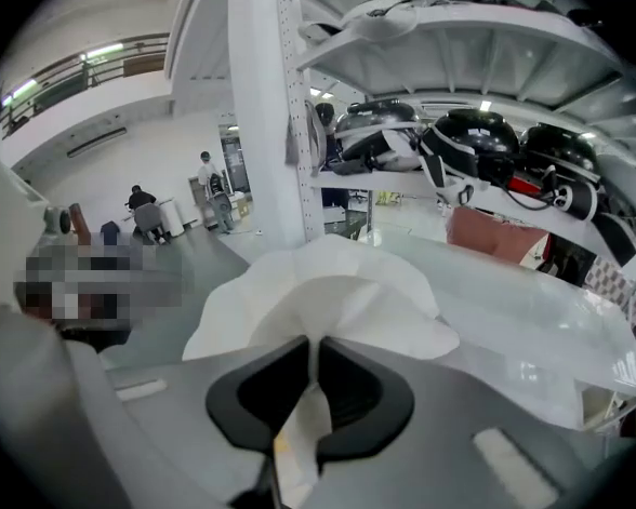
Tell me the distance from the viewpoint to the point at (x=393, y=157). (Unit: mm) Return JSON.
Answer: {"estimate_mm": 375}
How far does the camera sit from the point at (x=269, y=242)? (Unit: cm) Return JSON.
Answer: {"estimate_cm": 77.0}
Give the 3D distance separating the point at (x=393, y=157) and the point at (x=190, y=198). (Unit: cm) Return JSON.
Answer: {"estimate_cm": 404.0}
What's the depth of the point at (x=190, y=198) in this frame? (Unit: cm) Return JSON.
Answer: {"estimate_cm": 293.2}
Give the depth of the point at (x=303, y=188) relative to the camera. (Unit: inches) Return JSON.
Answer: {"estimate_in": 23.4}
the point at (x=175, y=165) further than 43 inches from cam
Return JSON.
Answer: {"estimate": true}
